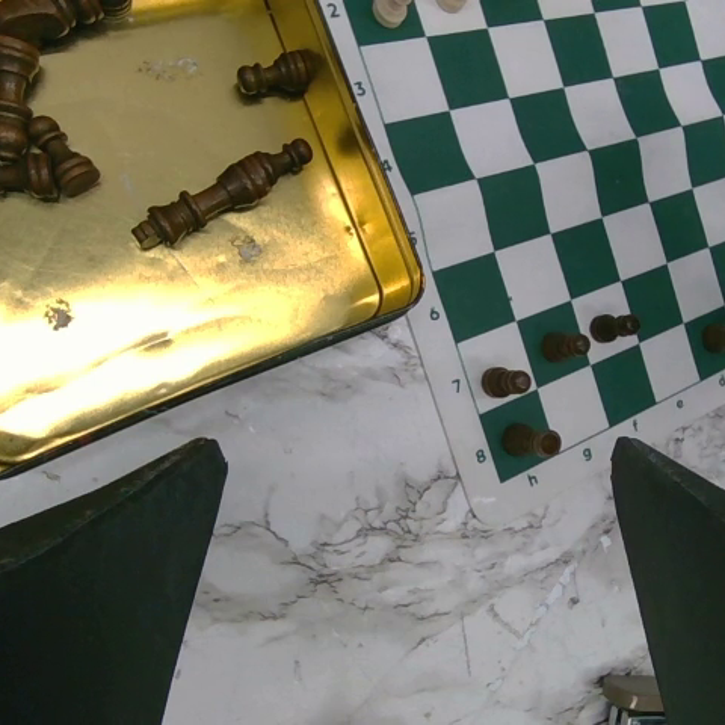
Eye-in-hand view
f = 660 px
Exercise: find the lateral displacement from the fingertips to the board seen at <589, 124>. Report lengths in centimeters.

It's 8.9 cm to the right.

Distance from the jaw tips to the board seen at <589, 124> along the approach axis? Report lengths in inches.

The board seen at <589, 124>: 10.1 in.

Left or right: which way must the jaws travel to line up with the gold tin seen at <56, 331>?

Going by the photo, left.

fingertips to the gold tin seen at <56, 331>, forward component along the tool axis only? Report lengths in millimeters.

Estimated 90 mm.

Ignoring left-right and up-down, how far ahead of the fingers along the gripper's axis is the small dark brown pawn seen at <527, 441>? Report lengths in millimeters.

96 mm ahead.

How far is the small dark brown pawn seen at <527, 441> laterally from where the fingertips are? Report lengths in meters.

0.047 m to the right or so.

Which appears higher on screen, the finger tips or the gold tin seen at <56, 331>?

The gold tin seen at <56, 331> is higher in the picture.

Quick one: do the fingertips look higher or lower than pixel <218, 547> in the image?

The fingertips are higher in the image.

